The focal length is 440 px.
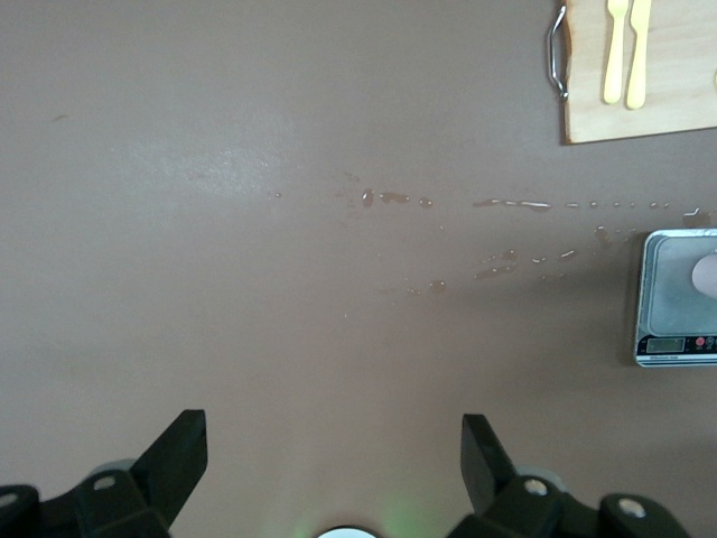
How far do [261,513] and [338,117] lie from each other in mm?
637

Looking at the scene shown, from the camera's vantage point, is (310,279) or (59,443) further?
(59,443)

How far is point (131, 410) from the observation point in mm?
678

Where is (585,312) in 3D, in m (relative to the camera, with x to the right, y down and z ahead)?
(0.335, 0.058, 0.649)

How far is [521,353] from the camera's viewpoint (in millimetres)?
661

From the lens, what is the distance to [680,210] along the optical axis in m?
0.620

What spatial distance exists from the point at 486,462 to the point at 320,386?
574 mm

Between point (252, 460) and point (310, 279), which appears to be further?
point (252, 460)

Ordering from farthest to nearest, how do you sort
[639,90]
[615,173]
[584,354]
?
[584,354], [615,173], [639,90]

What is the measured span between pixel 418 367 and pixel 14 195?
0.638m

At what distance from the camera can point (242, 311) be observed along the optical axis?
648 mm

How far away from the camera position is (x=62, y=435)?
0.686 metres

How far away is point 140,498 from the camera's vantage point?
10.1cm

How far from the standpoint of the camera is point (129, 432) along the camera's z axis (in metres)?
0.685

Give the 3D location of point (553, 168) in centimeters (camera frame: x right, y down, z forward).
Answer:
(27.0, -14.8, 60.9)

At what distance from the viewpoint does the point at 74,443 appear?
688mm

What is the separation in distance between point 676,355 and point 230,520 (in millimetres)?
747
